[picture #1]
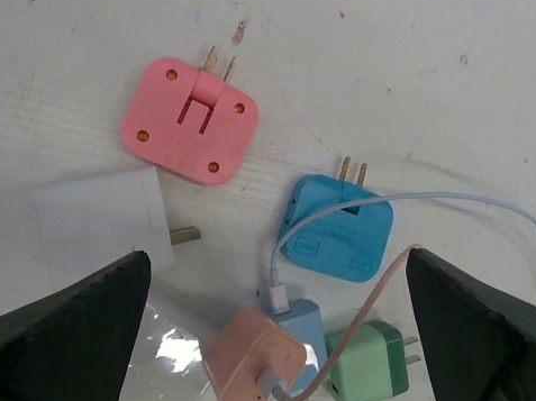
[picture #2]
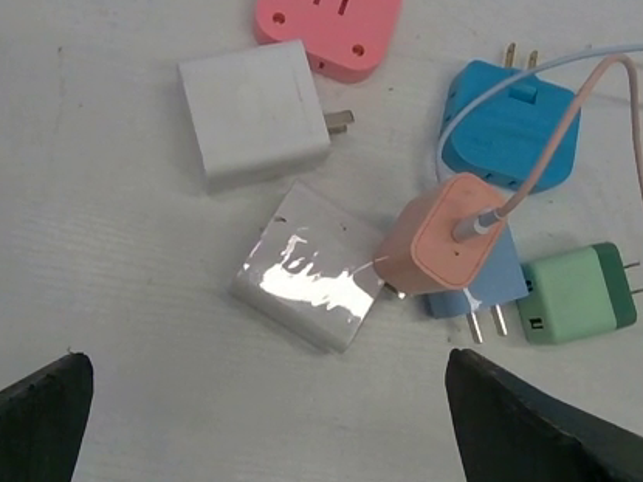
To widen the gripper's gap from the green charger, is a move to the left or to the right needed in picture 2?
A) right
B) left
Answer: B) left
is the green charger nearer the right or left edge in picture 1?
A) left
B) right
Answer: B) right
